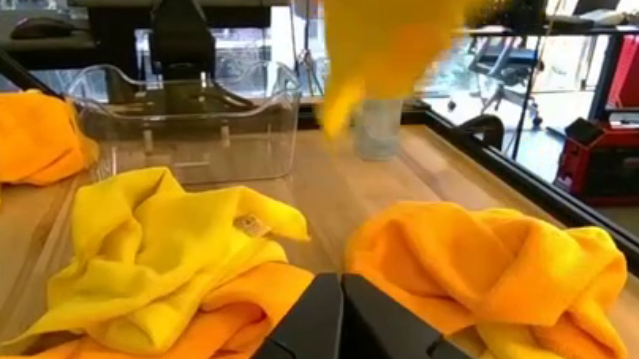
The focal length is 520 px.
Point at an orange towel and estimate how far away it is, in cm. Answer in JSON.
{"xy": [492, 279], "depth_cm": 33.3}
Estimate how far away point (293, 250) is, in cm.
46.5
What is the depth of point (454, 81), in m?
3.547
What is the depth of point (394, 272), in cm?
37.1
